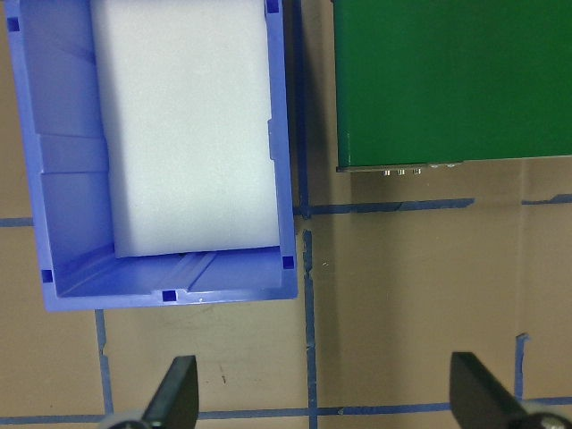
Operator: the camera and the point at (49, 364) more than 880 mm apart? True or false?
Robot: False
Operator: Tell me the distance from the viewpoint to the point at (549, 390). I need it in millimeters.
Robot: 482 mm
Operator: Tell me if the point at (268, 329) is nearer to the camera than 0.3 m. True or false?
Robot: False
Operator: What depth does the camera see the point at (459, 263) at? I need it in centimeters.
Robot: 46.1 cm
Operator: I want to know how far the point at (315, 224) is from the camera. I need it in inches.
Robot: 18.0 in
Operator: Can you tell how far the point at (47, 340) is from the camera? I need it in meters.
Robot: 0.487 m
